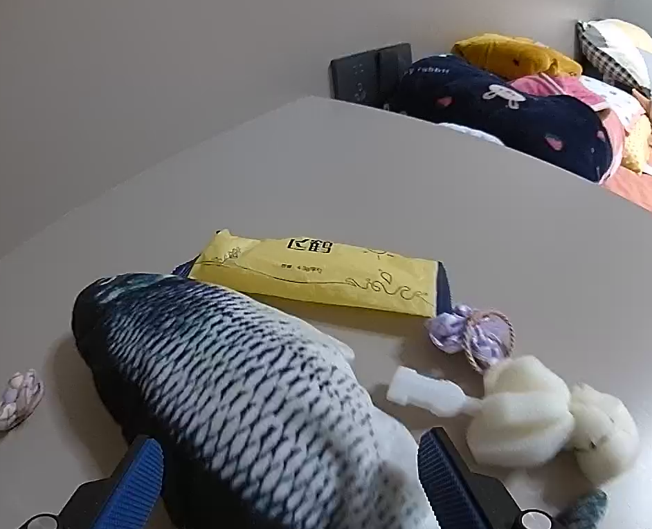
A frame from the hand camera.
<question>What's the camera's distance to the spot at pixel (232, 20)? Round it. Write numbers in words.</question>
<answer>thirty-nine centimetres</answer>
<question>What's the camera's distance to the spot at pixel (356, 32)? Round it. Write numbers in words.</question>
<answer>fifty-two centimetres</answer>
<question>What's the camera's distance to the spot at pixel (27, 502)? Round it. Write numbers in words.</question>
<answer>fourteen centimetres</answer>
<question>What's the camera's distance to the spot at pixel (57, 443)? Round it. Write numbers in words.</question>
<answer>sixteen centimetres</answer>
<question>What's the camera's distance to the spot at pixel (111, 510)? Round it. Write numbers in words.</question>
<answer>seven centimetres</answer>
